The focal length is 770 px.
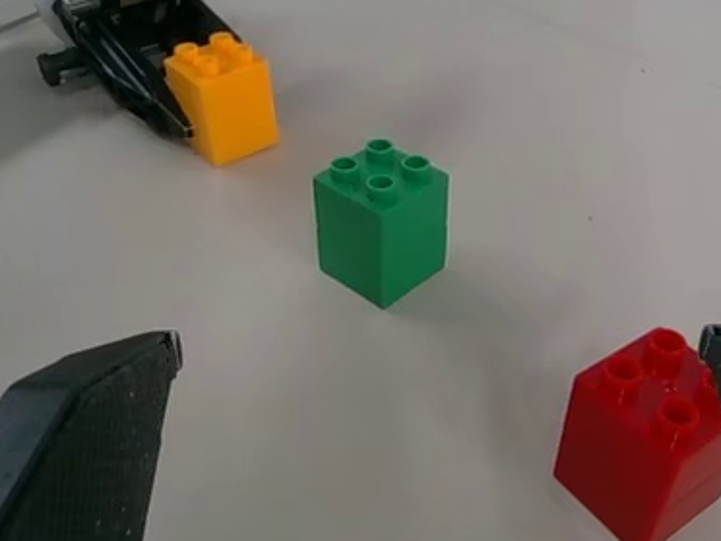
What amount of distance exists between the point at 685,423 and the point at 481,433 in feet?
0.204

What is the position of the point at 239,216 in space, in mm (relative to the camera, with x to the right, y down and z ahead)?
(-46, -21, 300)

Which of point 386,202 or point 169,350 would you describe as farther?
point 386,202

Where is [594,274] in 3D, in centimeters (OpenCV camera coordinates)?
(8.2, 0.1, 26.3)

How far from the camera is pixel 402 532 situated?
190 mm

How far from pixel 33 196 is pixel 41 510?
10.73 inches

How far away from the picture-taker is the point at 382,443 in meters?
0.212

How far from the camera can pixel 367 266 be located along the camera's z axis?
249 millimetres

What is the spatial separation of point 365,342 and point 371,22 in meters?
0.258

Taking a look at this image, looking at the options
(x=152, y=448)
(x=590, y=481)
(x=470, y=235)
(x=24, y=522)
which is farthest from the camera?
(x=470, y=235)

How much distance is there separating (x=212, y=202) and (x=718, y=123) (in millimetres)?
229

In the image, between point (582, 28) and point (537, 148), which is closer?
point (537, 148)

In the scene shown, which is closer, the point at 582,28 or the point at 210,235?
the point at 210,235

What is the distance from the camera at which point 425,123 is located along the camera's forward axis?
0.350m

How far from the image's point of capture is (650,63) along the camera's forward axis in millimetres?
395

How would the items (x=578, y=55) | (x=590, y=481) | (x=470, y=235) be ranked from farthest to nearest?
(x=578, y=55), (x=470, y=235), (x=590, y=481)

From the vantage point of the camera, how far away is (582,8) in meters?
0.456

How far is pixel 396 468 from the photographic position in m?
0.205

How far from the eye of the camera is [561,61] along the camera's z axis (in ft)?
1.310

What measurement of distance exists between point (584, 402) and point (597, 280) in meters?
0.092

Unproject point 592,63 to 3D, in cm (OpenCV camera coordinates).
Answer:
(12.2, -10.9, 39.6)

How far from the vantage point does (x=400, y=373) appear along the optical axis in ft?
0.762

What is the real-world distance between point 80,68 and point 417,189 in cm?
21.2
